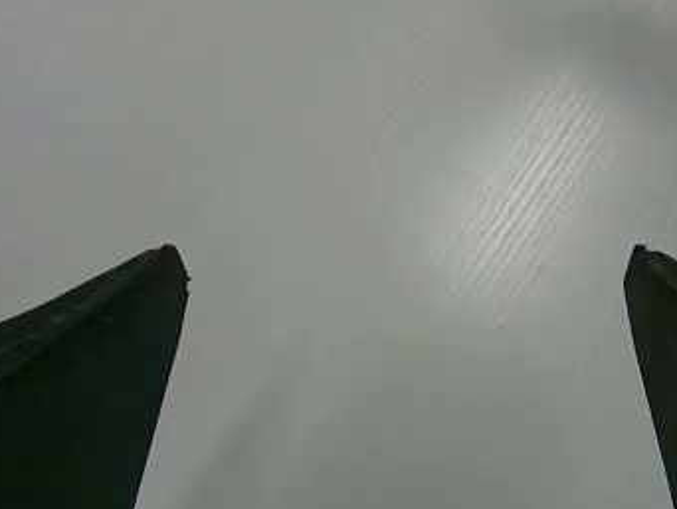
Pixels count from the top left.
the surface at (54, 24) depth estimate:
0.42 metres.
3D distance between the surface at (476, 256) and the surface at (179, 381):
0.16 metres.
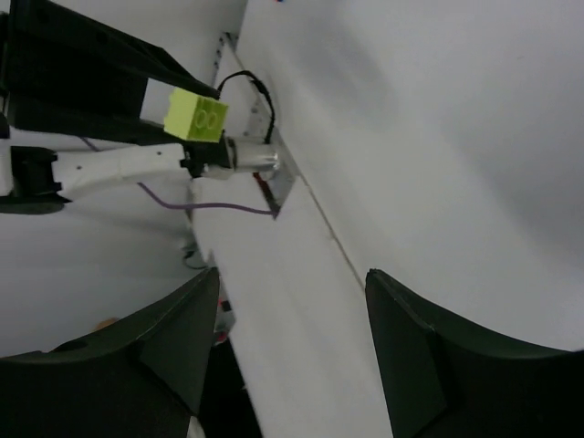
the surface at (530, 94) depth estimate:
0.29 metres.
3D distance between the surface at (159, 93) and the surface at (530, 94):
0.82 metres.
